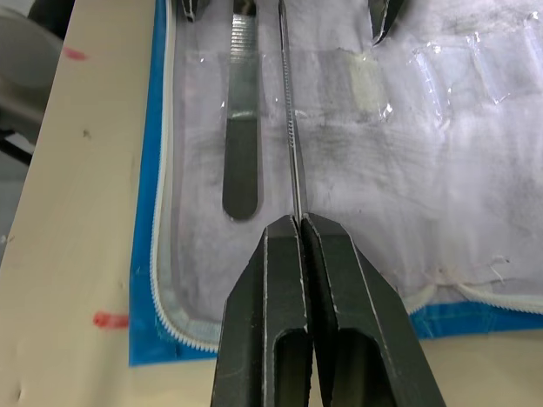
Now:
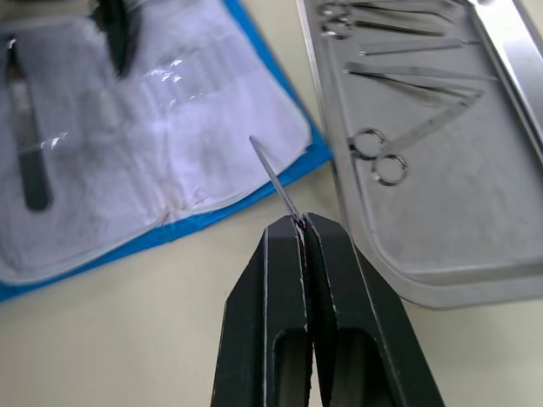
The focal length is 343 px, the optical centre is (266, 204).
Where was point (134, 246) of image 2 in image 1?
hidden
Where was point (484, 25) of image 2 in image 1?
out of view
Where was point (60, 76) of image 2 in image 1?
[300, 21]
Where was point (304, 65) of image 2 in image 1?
out of view
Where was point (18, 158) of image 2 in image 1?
[226, 126]
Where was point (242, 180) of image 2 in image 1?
out of view
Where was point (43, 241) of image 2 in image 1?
[237, 269]
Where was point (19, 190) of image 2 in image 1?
[218, 175]
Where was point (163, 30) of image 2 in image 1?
out of view
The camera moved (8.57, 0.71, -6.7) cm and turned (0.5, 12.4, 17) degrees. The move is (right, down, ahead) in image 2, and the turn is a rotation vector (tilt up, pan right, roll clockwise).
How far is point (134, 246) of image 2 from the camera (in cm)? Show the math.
In image 1: hidden, so can't triangulate
Estimated depth ~ 17.4 cm
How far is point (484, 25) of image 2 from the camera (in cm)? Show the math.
In image 1: out of view, so can't triangulate
Estimated depth ~ 26.5 cm
